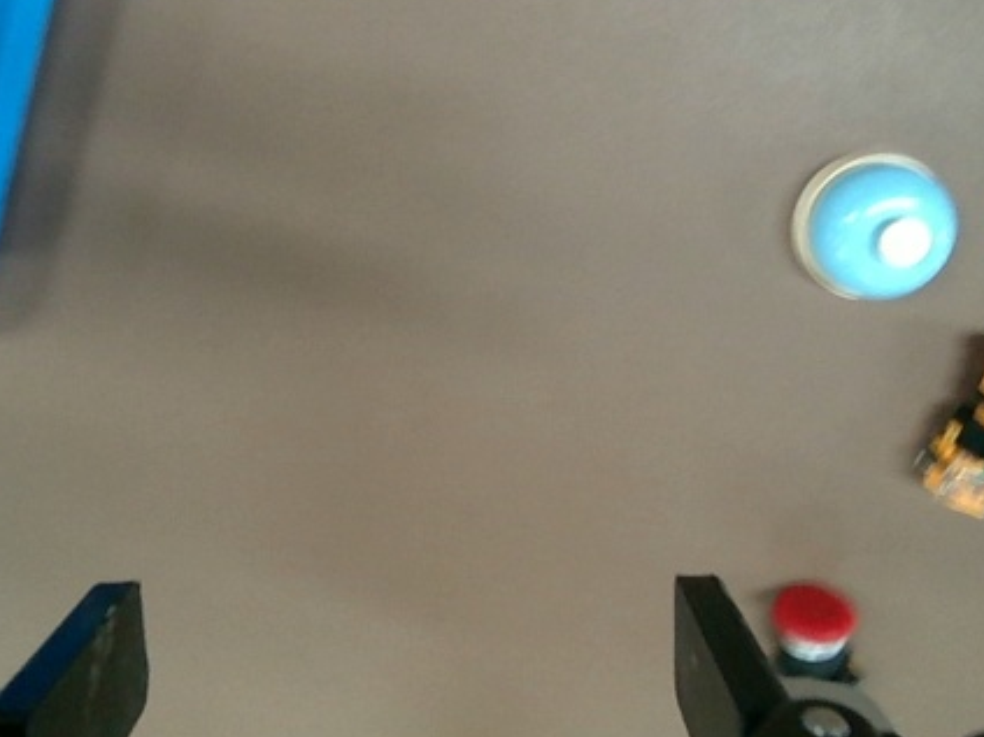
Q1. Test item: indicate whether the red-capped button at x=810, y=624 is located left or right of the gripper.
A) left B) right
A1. B) right

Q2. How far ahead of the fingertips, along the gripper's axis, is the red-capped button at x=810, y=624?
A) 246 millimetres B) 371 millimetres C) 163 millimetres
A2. A) 246 millimetres

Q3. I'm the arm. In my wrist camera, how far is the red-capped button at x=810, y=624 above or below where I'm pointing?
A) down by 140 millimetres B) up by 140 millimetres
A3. A) down by 140 millimetres

